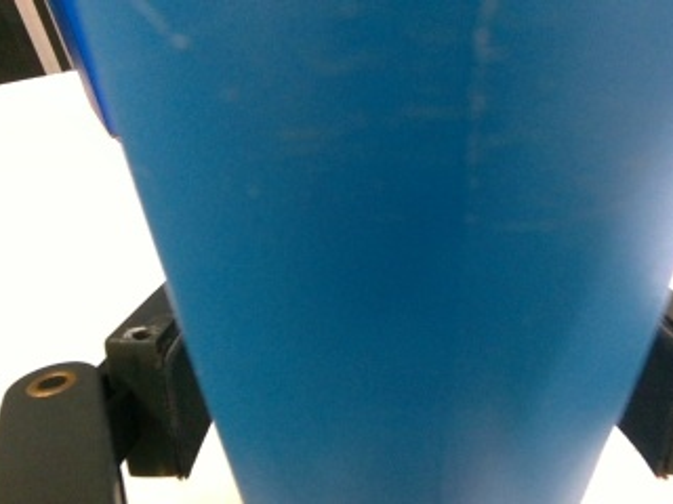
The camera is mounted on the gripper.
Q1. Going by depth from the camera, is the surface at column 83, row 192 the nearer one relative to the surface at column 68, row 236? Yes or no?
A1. No.

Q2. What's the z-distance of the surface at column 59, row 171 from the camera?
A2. It's 30 cm away.

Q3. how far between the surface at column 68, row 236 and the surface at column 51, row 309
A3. Straight line: 6 cm.

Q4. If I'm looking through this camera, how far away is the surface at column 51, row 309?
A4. The surface at column 51, row 309 sits about 19 cm away.

